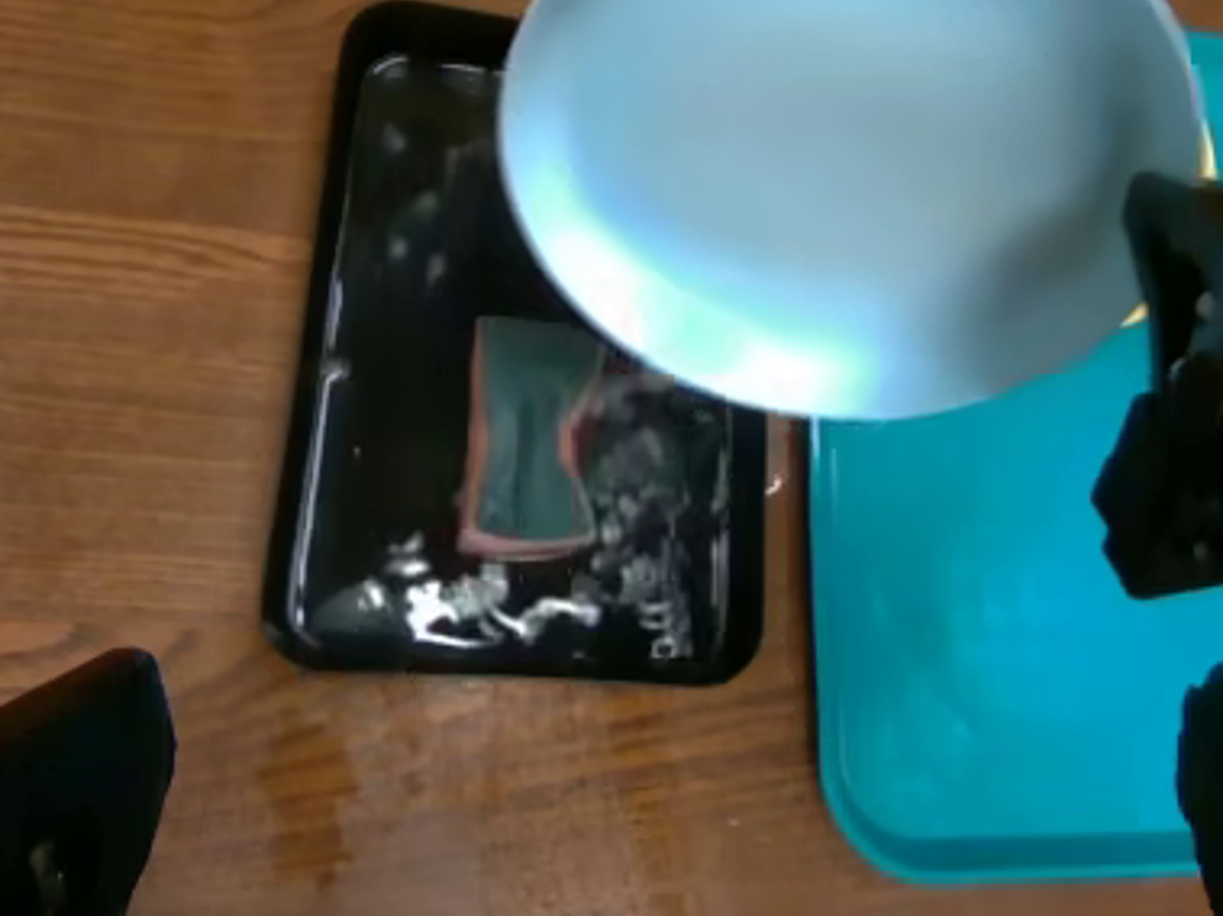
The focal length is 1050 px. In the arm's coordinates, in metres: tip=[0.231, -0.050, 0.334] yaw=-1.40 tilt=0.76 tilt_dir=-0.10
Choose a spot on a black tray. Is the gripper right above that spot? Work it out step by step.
Black tray: pixel (434, 269)
Where the gripper would land: (460, 648)
Gap right in the picture ≈ -0.021 m
Gap up in the picture ≈ 0.154 m
Picture right, in the arm's axes = (cos(yaw), sin(yaw)) = (cos(-1.40), sin(-1.40)) = (0.170, -0.985)
Picture up, in the arm's axes = (-sin(yaw), cos(yaw)) = (0.985, 0.170)
Move = gap right × picture right + gap up × picture up = -0.021 × (0.170, -0.985) + 0.154 × (0.985, 0.170) = (0.148, 0.047) m
Goal = tip + move = (0.231, -0.050) + (0.148, 0.047) = (0.379, -0.003) m
Distance to move = √(0.148² + 0.047²) = 0.155 m
Lined up (within 0.02 m)? 0.155 ≥ 0.02, so no
